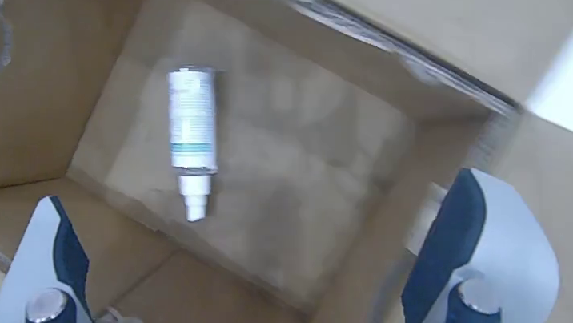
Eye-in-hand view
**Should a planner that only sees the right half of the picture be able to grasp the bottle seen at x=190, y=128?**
No

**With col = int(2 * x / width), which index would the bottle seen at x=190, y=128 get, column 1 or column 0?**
Column 0

